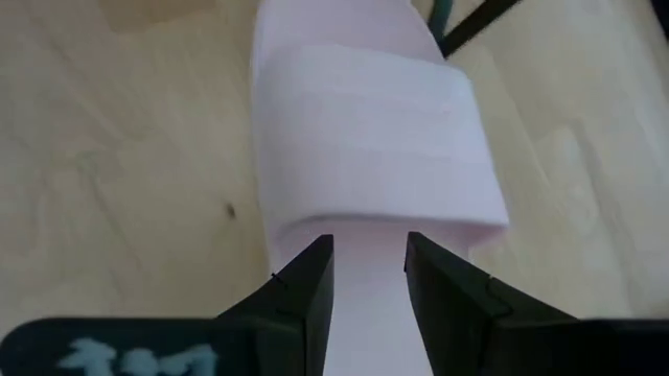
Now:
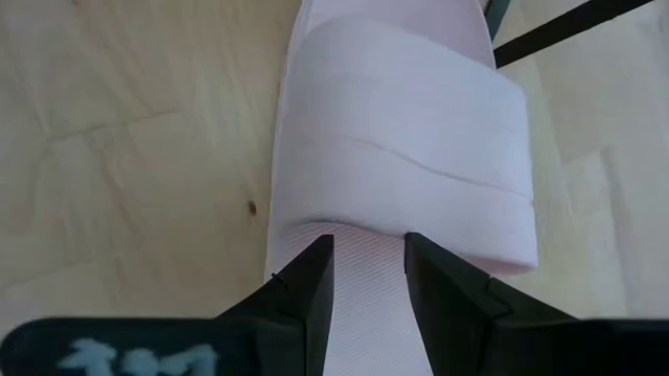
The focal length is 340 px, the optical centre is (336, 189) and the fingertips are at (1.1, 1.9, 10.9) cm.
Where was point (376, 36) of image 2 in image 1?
[326, 55]
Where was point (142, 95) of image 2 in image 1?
[123, 124]
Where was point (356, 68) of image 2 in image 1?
[313, 84]
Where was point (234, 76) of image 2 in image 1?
[205, 100]
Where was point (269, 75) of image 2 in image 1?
[237, 95]
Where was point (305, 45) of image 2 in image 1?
[264, 73]
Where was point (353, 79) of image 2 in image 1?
[312, 93]
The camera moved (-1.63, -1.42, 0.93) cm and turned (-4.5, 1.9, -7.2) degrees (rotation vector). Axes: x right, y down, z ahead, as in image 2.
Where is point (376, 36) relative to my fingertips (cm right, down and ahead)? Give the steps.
Same point in image 1: (326, 55)
Lens distortion: small
With the camera's turn undone = (326, 55) rotated by (4.5, -1.9, 7.2) degrees = (333, 22)
Disparity in x = 333 - 376 = -43 px
Pixels from centre = 333 - 336 = -3 px
Depth = (focal length × move right - pixels from centre × move ahead) / disparity = (340 × (-1.63) - (-3) × 0.93) / (-43) = (-554.2 - (-2.79)) / (-43) = -551.41 / (-43) = 12.8 cm
Right of the camera = (x - centre x) × depth / focal length = (376 - 336) × 12.8 / 340 = 1.5 cm
Down from the camera = (y - centre y) × depth / focal length = (36 - 189) × 12.8 / 340 = -5.8 cm
Offset = (right, down, depth) - fingertips = (1.5, -5.8, 12.8) - (1.1, 1.9, 10.9) = (0.4, -7.7, 1.9) cm
Between the fingers? no
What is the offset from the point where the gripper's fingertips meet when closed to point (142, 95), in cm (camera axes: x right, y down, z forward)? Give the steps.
Same point in image 1: (123, 124)
Lens distortion: small
With the camera's turn undone = (123, 124) rotated by (4.5, -1.9, 7.2) degrees = (114, 66)
Disparity in y = 66 - 95 = -29 px
Pixels from centre = 66 - 189 = -123 px
Depth = (focal length × move down - pixels from centre × move ahead) / disparity = (340 × (-1.42) - (-123) × 0.93) / (-29) = (-482.8 - (-114.39)) / (-29) = -368.41 / (-29) = 12.7 cm
Right of the camera = (x - centre x) × depth / focal length = (142 - 336) × 12.7 / 340 = -7.2 cm
Down from the camera = (y - centre y) × depth / focal length = (95 - 189) × 12.7 / 340 = -3.5 cm
Offset = (right, down, depth) - fingertips = (-7.2, -3.5, 12.7) - (1.1, 1.9, 10.9) = (-8.3, -5.4, 1.8) cm
Between the fingers? no
